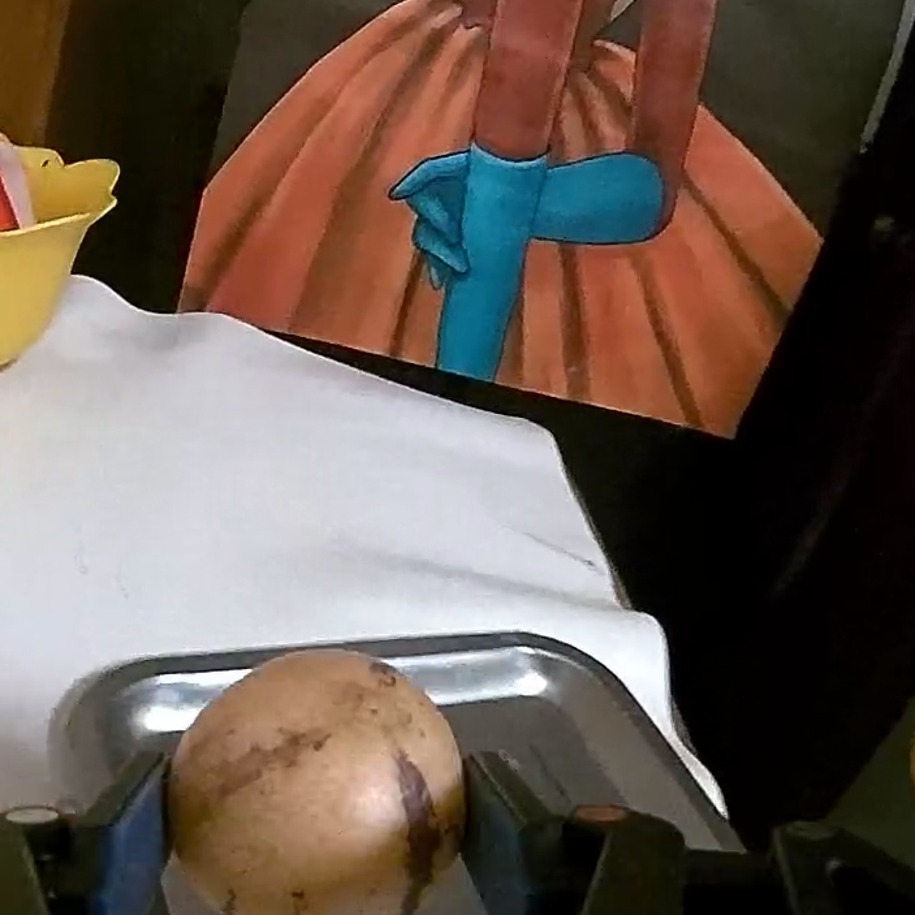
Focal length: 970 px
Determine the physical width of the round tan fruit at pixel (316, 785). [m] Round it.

0.04 m

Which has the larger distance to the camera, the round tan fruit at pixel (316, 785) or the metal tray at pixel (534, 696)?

the metal tray

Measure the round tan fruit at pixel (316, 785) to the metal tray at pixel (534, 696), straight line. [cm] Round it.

25 cm

